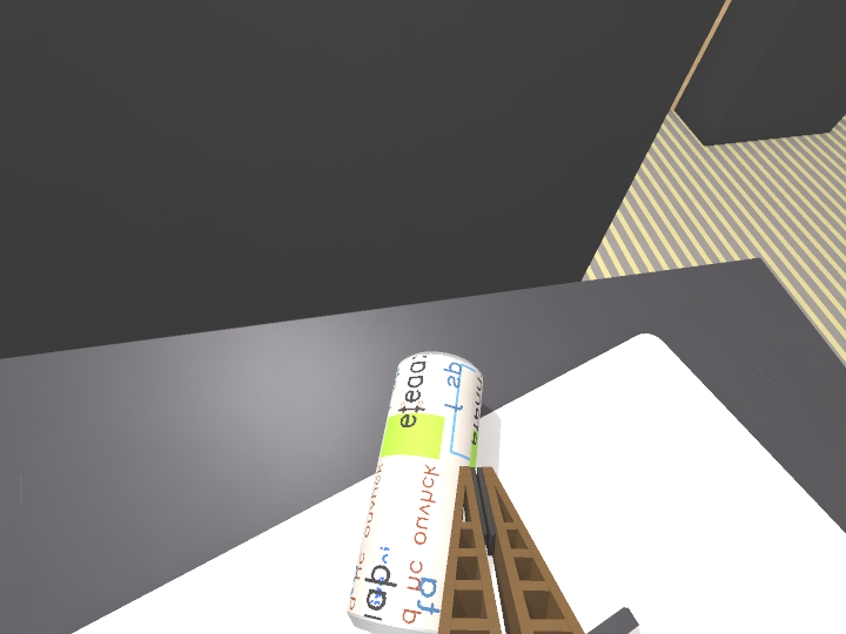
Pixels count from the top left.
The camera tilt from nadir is 33 deg.
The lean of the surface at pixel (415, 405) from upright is 68 deg.
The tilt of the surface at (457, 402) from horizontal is 28 deg.
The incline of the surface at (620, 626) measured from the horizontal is 0 deg.
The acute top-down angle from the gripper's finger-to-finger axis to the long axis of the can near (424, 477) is 82 deg.
